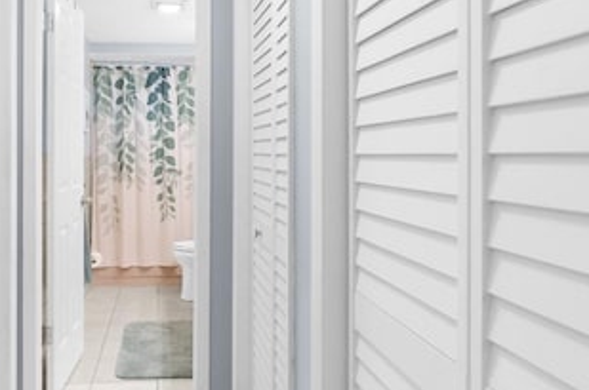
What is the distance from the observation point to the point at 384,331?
1102 mm

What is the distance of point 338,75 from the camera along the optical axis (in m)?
1.26

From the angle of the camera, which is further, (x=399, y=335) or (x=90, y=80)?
(x=90, y=80)

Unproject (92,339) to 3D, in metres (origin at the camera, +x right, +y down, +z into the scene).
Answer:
(-1.30, 0.93, 3.91)

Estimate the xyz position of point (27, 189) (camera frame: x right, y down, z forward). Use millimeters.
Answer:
(-1159, -24, 2600)

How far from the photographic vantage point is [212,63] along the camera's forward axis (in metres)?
2.77

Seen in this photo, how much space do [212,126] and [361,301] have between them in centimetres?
172

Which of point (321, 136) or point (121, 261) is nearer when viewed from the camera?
point (321, 136)

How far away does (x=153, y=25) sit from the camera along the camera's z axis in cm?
493

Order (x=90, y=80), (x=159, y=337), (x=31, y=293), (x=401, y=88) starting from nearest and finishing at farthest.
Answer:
(x=401, y=88)
(x=31, y=293)
(x=159, y=337)
(x=90, y=80)

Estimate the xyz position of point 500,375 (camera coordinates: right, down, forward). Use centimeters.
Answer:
(22, 20, 74)

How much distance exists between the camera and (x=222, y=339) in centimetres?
285

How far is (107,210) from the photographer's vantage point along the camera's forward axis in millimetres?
5783

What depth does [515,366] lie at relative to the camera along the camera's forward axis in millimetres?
716

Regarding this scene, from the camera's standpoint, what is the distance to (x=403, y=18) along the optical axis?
39.6 inches

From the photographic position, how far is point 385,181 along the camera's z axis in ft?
3.59

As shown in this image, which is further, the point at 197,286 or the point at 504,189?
the point at 197,286

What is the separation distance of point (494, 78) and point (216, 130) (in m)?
2.14

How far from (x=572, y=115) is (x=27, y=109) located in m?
2.44

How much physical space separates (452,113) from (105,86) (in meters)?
5.23

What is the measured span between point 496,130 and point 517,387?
0.28 meters

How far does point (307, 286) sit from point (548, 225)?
32.4 inches

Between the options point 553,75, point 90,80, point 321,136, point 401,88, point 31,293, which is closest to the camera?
point 553,75
